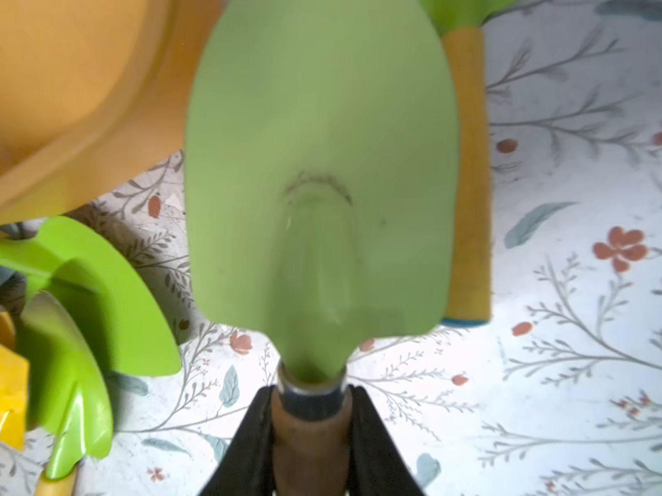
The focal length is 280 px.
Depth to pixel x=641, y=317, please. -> 13.7 cm
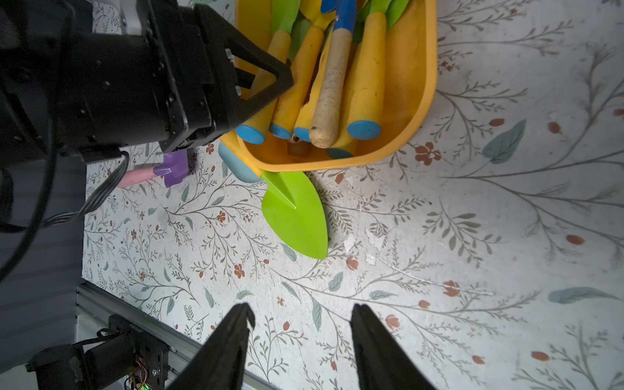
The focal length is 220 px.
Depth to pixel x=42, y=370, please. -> 30.0 cm
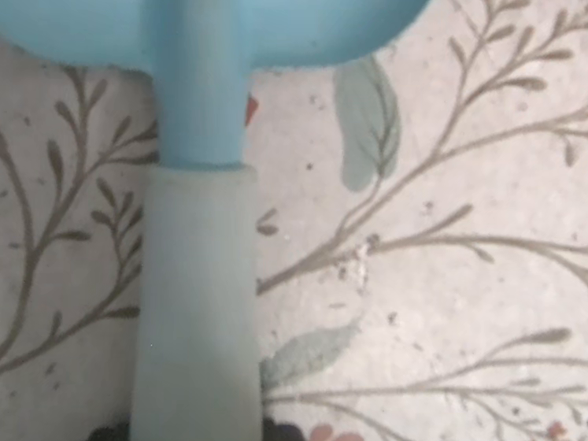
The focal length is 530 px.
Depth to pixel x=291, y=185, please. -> 9.5 cm
